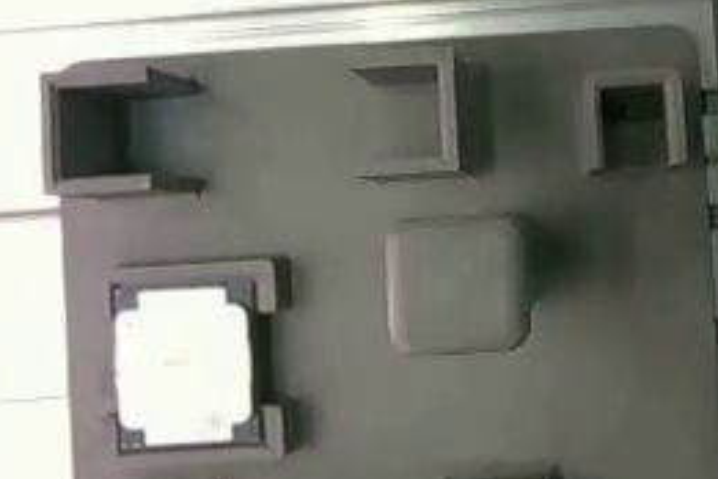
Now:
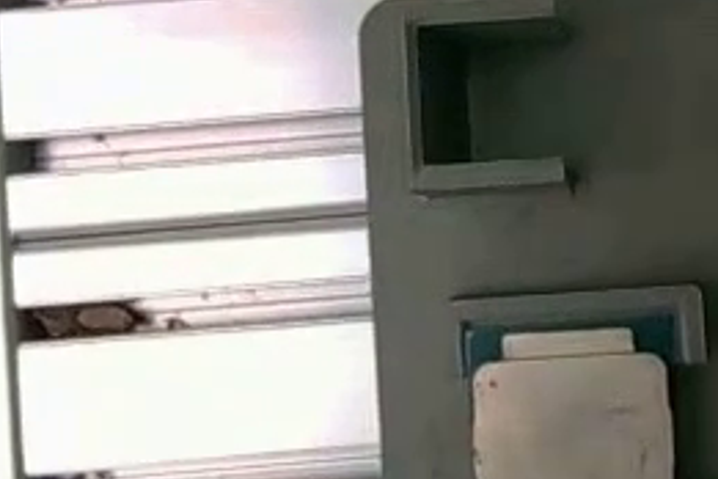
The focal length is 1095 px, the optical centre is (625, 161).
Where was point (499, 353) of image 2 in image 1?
[135, 305]
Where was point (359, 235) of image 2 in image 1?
[55, 224]
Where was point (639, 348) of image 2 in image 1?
[229, 301]
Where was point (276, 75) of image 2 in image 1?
[11, 113]
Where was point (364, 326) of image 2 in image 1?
[60, 286]
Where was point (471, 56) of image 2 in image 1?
[131, 103]
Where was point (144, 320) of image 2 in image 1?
out of view
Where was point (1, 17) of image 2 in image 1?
out of view
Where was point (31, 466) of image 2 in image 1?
out of view
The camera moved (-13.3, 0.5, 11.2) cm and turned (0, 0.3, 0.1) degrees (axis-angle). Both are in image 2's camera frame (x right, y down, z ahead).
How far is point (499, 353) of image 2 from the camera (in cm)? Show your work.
Same point in image 1: (135, 305)
Lens distortion: small
Corrected for the turn = (135, 305) rotated by (0, -0.3, -0.1) degrees = (128, 306)
Shift in x = 128 − 499 = -371 px
Pixels from centre = 128 − 625 = -497 px
Depth = (focal length × move right − pixels from centre × move ahead) ÷ shift = (1095 × (-13.3) − (-497) × 11.2) ÷ (-371) = (-14563.5 − (-5566.4)) ÷ (-371) = -8997.1 ÷ (-371) = 24.3 cm
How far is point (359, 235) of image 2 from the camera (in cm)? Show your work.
Same point in image 1: (55, 224)
Lens distortion: small
Corrected for the turn = (55, 224) rotated by (0, -0.3, -0.1) degrees = (48, 225)
Shift in x = 48 − 359 = -311 px
Pixels from centre = 48 − 625 = -577 px
Depth = (focal length × move right − pixels from centre × move ahead) ÷ shift = (1095 × (-13.3) − (-577) × 11.2) ÷ (-311) = (-14563.5 − (-6462.4)) ÷ (-311) = -8101.1 ÷ (-311) = 26.0 cm
